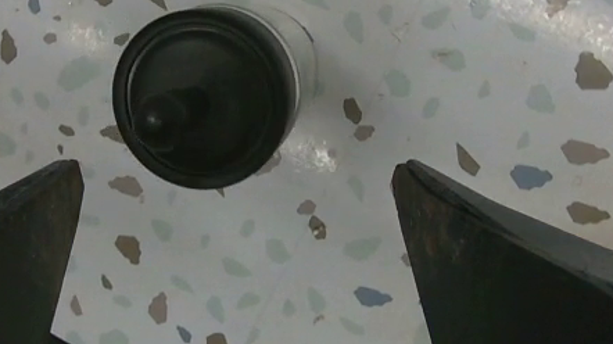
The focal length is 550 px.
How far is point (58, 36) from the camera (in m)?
0.309
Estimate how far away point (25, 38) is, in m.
0.313
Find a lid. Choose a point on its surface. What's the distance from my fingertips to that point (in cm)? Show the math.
Where the fingertips would meet: at (234, 174), depth ≈ 14.9 cm
Lid: at (203, 86), depth ≈ 17.1 cm
Ahead = object depth − fingertip depth = 17.1 − 14.9 = 2.2 cm
Right of the fingertips ≈ -1.0 cm
Down from the fingertips ≈ -2.5 cm
Distance = √(ahead² + right² + down²) = √(2.2² + (-1.0)² + (-2.5)²) = 3.5 cm
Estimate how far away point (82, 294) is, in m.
0.335
